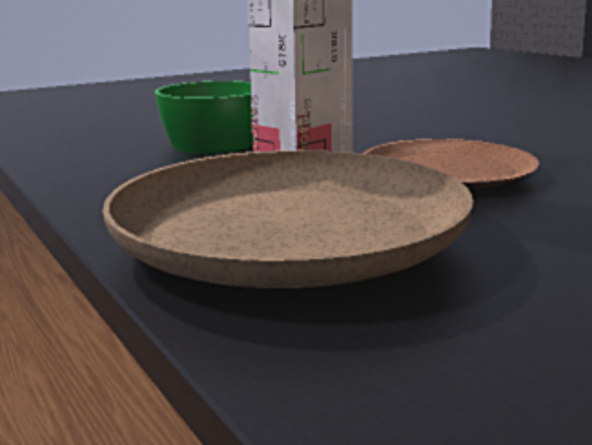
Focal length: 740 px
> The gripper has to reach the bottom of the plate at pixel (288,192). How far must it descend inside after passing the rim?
27 mm
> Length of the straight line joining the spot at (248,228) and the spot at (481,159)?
292 mm
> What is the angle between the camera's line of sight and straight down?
71°
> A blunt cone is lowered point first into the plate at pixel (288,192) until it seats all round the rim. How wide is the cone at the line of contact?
242 mm
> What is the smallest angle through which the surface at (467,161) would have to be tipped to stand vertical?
88°
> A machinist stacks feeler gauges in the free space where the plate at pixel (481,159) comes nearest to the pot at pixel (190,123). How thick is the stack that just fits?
135 mm
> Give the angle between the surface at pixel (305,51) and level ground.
90°
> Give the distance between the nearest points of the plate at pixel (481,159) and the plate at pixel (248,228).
23 mm
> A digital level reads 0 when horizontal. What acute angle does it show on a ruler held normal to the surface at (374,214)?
90°
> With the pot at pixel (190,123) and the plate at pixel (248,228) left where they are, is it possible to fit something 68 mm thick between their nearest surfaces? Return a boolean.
true
